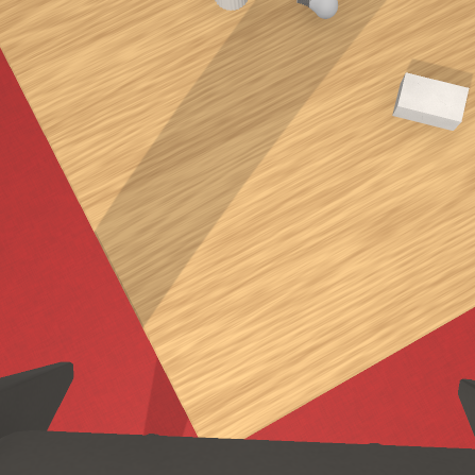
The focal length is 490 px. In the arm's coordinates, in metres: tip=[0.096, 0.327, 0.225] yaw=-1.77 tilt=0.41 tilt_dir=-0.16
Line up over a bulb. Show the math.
Bulb: at (321, 6)
Where the gripper would land: (274, 342)
Gap right in the picture ≈ 0.029 m
Gap up in the picture ≈ 0.283 m
Picture right, in the arm's axes = (cos(yaw), sin(yaw)) = (cos(-1.77), sin(-1.77)) = (-0.198, -0.980)
Picture up, in the arm's axes = (-sin(yaw), cos(yaw)) = (0.980, -0.198)
Move = gap right · picture right + gap up · picture up = 0.029 · (-0.198, -0.980) + 0.283 · (0.980, -0.198) = (0.272, -0.084) m
Goal = tip + move = (0.096, 0.327) + (0.272, -0.084) = (0.368, 0.243) m
Length of the move = √(0.272² + (-0.084)²) = 0.285 m
Already lined up (within 0.02 m)? 0.285 ≥ 0.02, so no
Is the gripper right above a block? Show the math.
Block: at (430, 102)
Where the gripper would land: (274, 342)
Gap right in the picture ≈ 0.121 m
Gap up in the picture ≈ 0.200 m
Picture right, in the arm's axes = (cos(yaw), sin(yaw)) = (cos(-1.77), sin(-1.77)) = (-0.198, -0.980)
Picture up, in the arm's axes = (-sin(yaw), cos(yaw)) = (0.980, -0.198)
Move = gap right · picture right + gap up · picture up = 0.121 · (-0.198, -0.980) + 0.200 · (0.980, -0.198) = (0.172, -0.158) m
Goal = tip + move = (0.096, 0.327) + (0.172, -0.158) = (0.268, 0.169) m
Length of the move = √(0.172² + (-0.158)²) = 0.234 m
Lined up (within 0.02 m)? 0.234 ≥ 0.02, so no
